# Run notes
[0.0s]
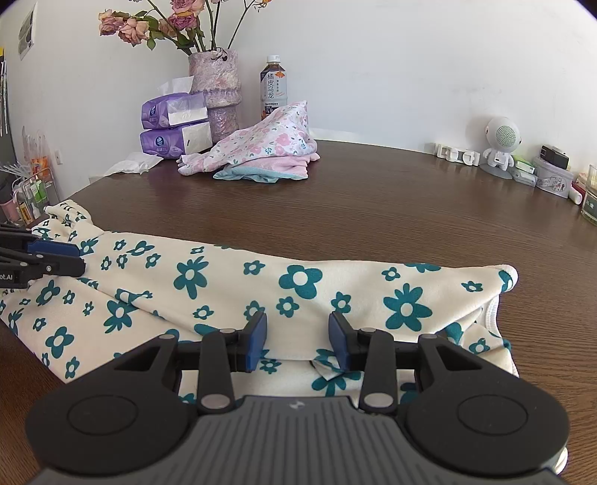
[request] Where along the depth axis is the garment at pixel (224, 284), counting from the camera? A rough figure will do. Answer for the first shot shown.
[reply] about 190 millimeters
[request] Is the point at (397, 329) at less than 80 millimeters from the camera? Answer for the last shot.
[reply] no
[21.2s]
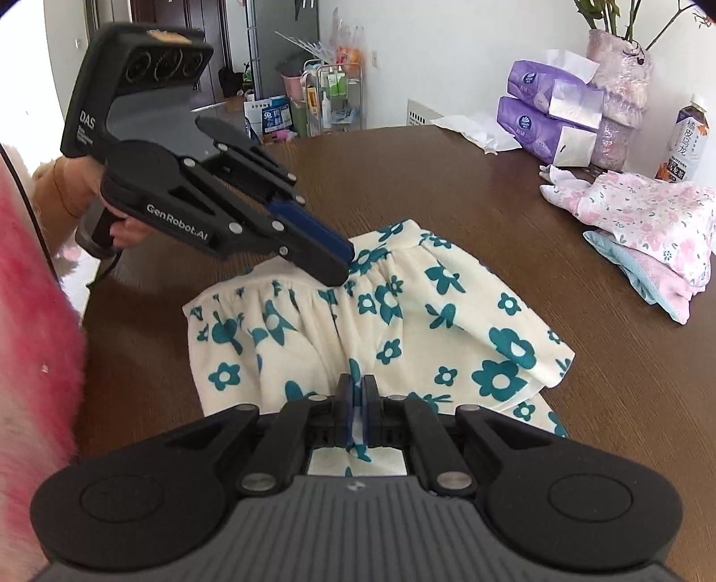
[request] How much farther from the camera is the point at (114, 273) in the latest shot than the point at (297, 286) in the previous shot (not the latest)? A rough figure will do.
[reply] 78 millimeters
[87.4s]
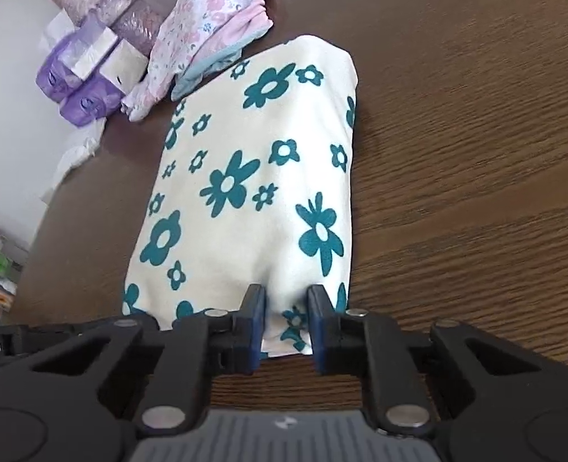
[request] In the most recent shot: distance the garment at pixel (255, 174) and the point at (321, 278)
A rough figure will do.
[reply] about 57 millimeters
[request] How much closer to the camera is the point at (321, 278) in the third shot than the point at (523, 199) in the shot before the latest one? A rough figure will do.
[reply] 168 millimeters
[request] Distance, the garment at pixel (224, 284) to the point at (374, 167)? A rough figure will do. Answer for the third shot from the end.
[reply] about 359 millimeters
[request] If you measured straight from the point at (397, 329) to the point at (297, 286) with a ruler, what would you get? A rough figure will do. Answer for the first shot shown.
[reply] about 68 millimeters
